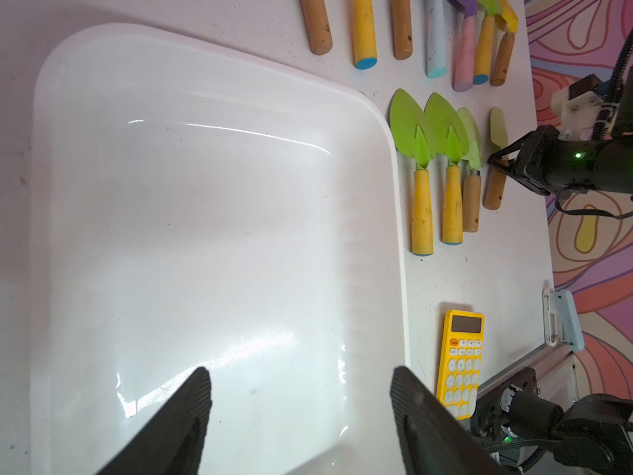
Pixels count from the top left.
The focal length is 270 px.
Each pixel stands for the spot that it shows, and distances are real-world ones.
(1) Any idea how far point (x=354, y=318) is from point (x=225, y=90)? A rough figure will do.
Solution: Around 22 cm, point to point.
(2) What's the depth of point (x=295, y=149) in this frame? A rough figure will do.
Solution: 26 cm from the camera.
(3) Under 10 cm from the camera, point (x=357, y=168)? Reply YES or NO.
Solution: NO
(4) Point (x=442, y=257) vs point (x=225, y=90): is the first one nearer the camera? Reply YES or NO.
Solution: NO
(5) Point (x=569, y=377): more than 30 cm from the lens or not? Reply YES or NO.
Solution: YES
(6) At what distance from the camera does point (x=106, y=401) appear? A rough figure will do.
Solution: That's 17 cm.
